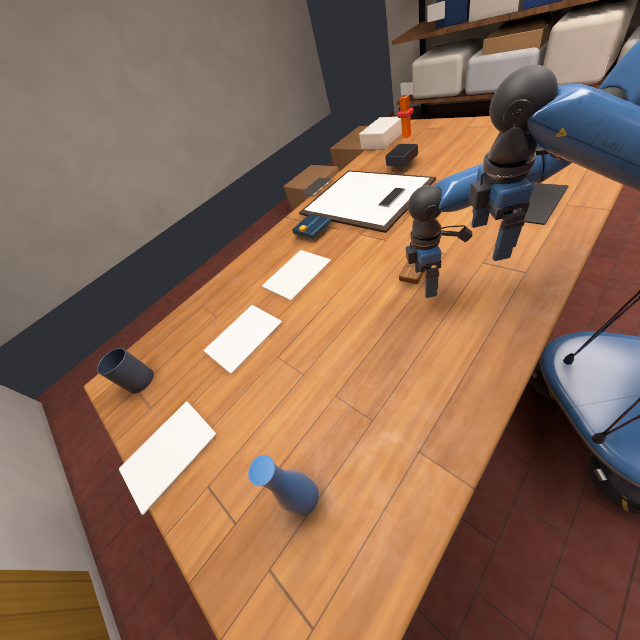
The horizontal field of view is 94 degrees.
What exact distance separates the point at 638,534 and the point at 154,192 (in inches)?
171.30

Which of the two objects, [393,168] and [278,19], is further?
[278,19]

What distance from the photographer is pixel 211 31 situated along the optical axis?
322.1 cm

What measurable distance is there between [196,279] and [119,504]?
1.755 m

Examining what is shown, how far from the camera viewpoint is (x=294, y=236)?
4.072ft

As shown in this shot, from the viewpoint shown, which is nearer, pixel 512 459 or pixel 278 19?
pixel 512 459

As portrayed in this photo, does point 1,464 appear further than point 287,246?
Yes

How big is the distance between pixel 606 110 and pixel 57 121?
12.554 feet

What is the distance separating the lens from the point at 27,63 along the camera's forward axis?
239.4cm

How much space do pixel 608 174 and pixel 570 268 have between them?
0.461 metres

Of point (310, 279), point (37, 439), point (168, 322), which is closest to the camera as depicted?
point (310, 279)

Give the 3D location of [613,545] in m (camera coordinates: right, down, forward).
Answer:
(0.939, 0.722, 0.945)

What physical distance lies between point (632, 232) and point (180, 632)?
2.910 m

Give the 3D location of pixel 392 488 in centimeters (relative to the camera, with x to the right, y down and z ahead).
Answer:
(13.8, 32.1, 56.3)

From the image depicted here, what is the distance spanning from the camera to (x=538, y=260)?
810 mm

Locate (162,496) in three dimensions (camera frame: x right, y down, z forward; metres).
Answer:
(-0.362, 0.405, 0.678)

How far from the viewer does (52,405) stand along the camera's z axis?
2121 millimetres

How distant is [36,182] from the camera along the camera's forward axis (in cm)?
266.7

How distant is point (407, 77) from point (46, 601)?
5.030 m

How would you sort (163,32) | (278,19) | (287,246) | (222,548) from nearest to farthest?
(222,548), (287,246), (163,32), (278,19)

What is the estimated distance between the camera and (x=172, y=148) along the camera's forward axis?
3.346 m

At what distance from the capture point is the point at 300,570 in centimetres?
52.2

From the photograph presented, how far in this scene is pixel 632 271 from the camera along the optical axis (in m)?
1.535
